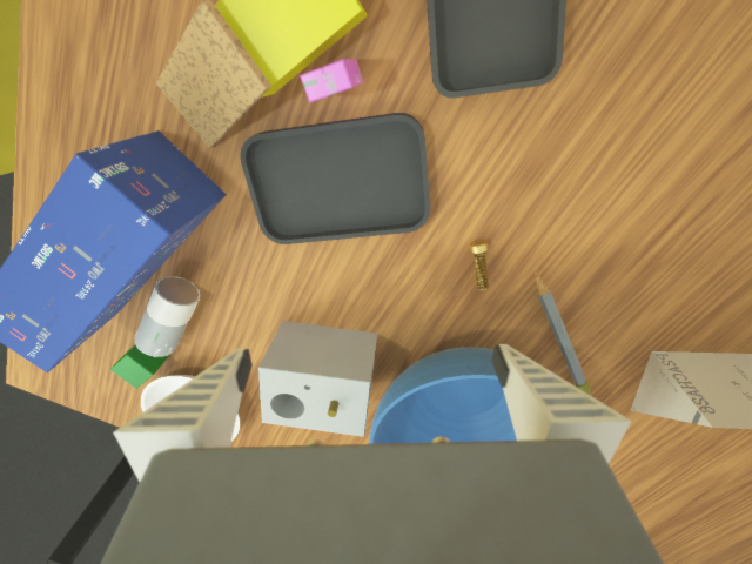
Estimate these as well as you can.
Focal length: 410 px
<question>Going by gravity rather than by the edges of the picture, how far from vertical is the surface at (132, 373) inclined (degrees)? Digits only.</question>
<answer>90</answer>
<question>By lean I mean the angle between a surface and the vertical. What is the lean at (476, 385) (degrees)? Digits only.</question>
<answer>90</answer>
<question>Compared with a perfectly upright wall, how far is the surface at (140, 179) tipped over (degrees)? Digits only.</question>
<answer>0</answer>
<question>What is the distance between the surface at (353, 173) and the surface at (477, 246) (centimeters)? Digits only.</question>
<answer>10</answer>
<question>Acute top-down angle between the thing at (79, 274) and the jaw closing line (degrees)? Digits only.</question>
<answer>43</answer>
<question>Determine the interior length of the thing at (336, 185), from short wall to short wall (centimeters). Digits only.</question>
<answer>11</answer>
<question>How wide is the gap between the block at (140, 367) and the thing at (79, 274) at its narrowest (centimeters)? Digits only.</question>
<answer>3</answer>
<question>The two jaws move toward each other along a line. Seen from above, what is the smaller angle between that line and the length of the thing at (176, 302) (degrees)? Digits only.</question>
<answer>58</answer>
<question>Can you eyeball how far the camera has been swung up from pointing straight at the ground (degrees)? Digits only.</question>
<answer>29</answer>
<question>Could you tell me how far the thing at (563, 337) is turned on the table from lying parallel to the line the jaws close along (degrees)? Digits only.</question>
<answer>61</answer>
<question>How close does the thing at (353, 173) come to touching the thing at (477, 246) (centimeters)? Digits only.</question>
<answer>4</answer>
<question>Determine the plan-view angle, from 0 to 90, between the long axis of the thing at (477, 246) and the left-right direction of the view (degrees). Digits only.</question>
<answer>78</answer>
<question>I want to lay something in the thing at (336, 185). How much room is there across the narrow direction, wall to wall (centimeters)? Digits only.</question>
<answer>7</answer>
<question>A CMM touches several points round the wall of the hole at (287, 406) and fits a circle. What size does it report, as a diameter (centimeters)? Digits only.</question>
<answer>3</answer>
